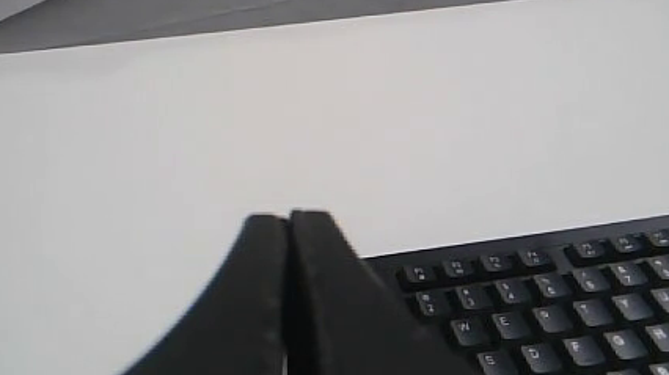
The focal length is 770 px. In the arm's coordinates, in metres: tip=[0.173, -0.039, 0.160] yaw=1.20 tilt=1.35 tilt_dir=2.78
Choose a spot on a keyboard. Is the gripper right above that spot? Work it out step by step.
Keyboard: at (638, 331)
Where the gripper would land: below the picture
Gap right in the picture ~ 0.147 m
Gap up in the picture ~ 0.142 m
Picture right, in the arm's axes = (cos(yaw), sin(yaw)) = (cos(1.20), sin(1.20)) = (0.362, 0.932)
Picture up, in the arm's axes = (-sin(yaw), cos(yaw)) = (-0.932, 0.362)
Move = gap right * picture right + gap up * picture up = 0.147 * (0.362, 0.932) + 0.142 * (-0.932, 0.362) = (-0.079, 0.188) m
New position = tip + move = (0.173, -0.039) + (-0.079, 0.188) = (0.094, 0.149) m
Length of the move = sqrt((-0.079)**2 + 0.188**2) = 0.204 m
Lined up (within 0.02 m)? 0.204 >= 0.02, so no
